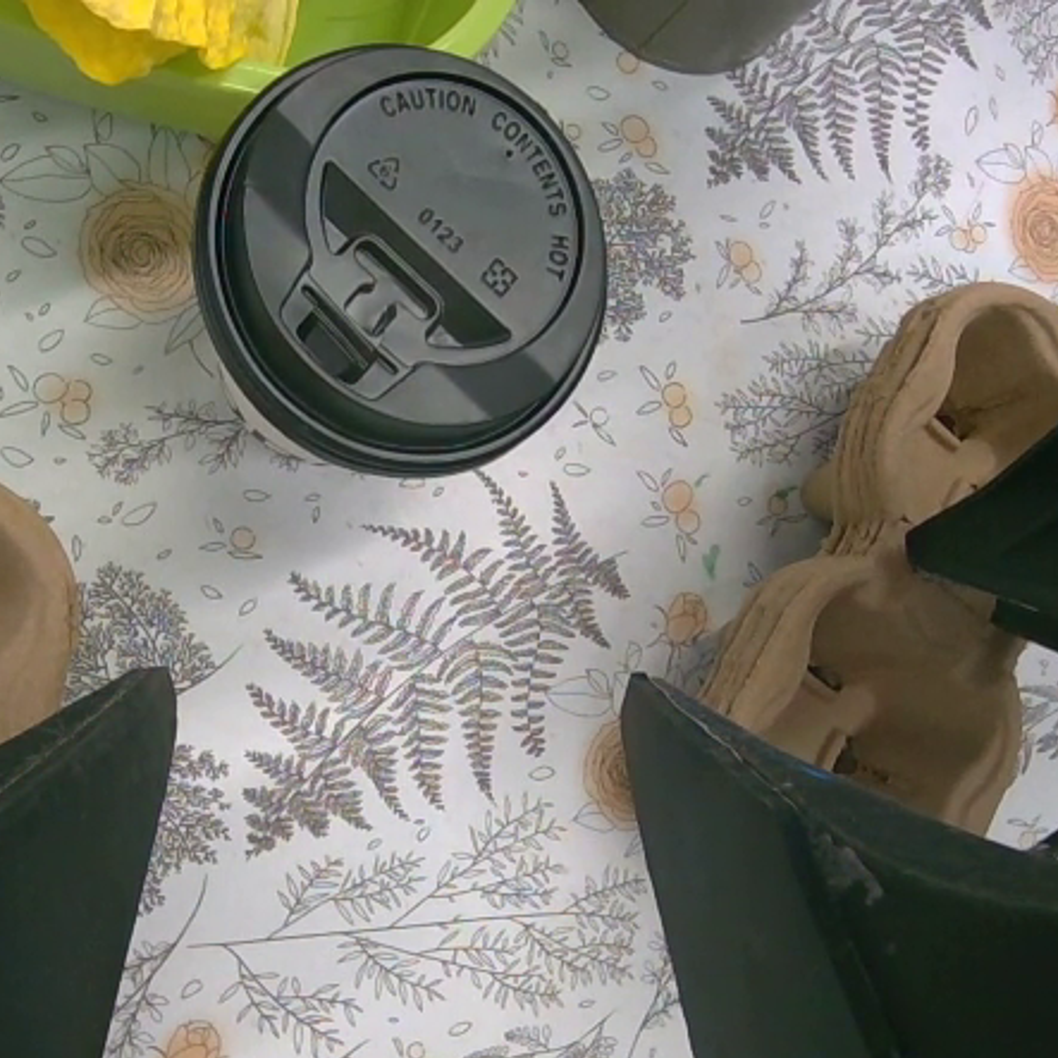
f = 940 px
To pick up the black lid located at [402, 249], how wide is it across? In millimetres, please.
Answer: It's about 84 mm across.
